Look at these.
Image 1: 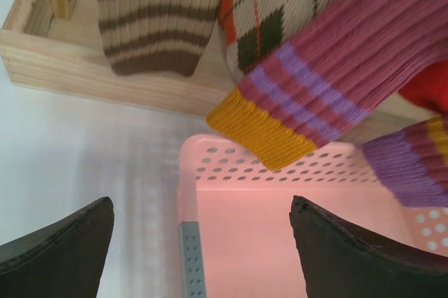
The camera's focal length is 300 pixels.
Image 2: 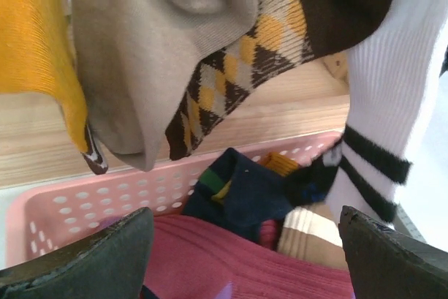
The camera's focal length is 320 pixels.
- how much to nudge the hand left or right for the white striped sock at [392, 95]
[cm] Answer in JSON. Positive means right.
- {"right_cm": 5.9}
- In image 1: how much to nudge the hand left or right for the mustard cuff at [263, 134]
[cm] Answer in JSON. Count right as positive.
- {"right_cm": 4.3}
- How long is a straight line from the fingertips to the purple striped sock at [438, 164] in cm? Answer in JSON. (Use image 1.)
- {"answer_cm": 18.0}
